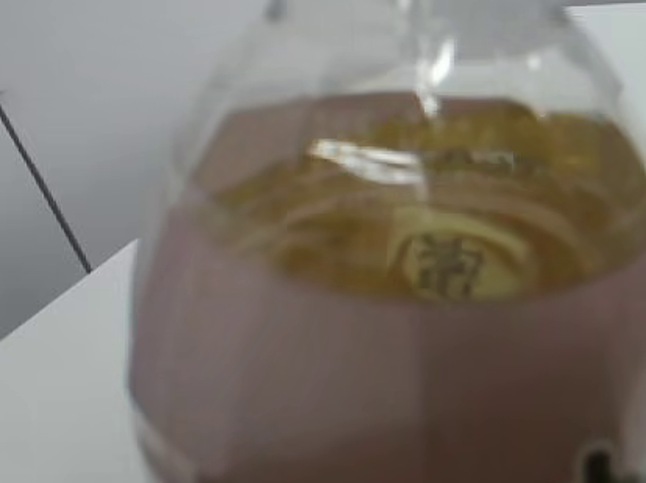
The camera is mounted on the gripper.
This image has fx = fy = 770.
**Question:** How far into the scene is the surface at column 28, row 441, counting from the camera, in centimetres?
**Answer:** 34.6

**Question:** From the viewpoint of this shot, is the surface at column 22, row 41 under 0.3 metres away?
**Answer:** No.

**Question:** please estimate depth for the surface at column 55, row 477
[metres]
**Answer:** 0.321

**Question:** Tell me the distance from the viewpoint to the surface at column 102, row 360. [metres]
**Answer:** 0.383

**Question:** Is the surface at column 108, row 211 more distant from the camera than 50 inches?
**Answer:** No.

